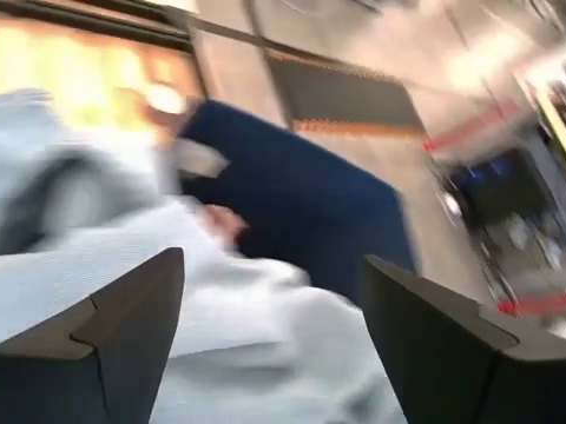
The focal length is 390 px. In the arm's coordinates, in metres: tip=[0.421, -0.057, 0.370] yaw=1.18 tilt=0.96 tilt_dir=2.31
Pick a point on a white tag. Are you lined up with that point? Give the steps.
White tag: pixel (203, 163)
Where the gripper would land if it went straight down: (55, 371)
Error right in the image ≈ 0.061 m
Error up in the image ≈ 0.160 m
Image right, in the arm's axes = (cos(yaw), sin(yaw)) = (cos(1.18), sin(1.18)) = (0.381, 0.925)
Image up, in the arm's axes = (-sin(yaw), cos(yaw)) = (-0.925, 0.381)
Move = error right · image right + error up · image up = 0.061 · (0.381, 0.925) + 0.160 · (-0.925, 0.381) = (-0.125, 0.117) m
Goal = tip + move = (0.421, -0.057) + (-0.125, 0.117) = (0.296, 0.060) m
Distance to move = √((-0.125)² + 0.117²) = 0.171 m
Lined up (within 0.02 m)? 0.171 ≥ 0.02, so no
